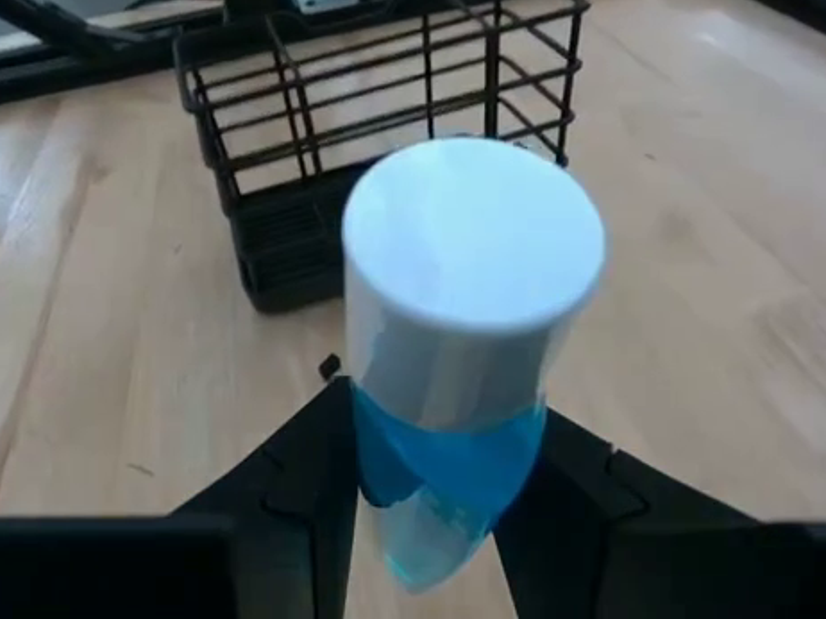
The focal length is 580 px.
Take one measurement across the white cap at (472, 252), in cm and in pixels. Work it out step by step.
True span ≈ 3.0 cm
Edge pixels: (472, 138), (472, 428)
Span in the image = 428 − 138 = 290 px
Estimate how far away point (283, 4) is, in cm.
49.0
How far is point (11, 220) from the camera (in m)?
0.352
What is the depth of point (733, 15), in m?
0.417
